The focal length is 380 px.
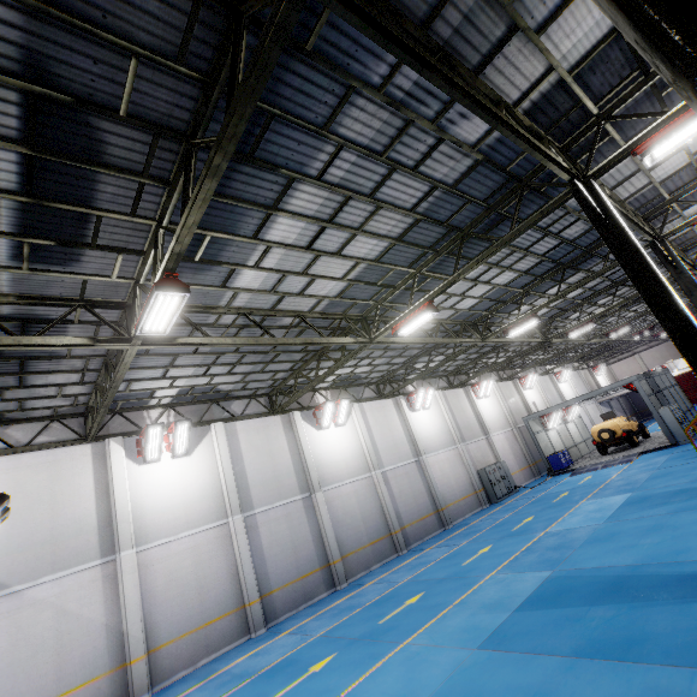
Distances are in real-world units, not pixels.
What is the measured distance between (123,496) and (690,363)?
641 inches

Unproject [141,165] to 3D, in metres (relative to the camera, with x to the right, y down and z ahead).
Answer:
(-3.29, -2.91, 6.03)

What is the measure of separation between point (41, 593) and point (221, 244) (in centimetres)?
1178

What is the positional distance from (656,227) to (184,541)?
72.2 ft

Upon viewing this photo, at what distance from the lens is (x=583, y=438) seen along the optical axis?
111ft

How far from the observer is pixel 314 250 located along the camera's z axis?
9.47 m

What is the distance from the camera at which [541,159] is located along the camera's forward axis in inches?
284

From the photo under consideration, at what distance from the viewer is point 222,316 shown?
1106cm

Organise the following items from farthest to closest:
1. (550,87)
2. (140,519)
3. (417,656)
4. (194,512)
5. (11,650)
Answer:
(194,512) → (140,519) → (11,650) → (417,656) → (550,87)

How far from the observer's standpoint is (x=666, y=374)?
29726 mm

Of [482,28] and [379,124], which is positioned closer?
[482,28]

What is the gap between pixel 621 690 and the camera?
5.39 m

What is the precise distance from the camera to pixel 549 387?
3922 cm

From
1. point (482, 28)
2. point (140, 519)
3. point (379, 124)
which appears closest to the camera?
point (482, 28)

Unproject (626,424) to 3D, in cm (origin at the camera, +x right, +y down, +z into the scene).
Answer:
(2012, 550, 2808)

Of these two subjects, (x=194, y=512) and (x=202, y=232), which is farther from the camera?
(x=194, y=512)

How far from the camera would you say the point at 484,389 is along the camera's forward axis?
99.4 ft

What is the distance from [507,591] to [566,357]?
120 feet

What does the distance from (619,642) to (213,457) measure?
1401cm

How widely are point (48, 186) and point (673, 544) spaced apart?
1493 cm

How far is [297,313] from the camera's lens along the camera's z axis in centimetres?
1215

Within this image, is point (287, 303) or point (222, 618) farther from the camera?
point (222, 618)

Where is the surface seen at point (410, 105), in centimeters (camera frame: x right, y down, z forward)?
(107, -422, 660)
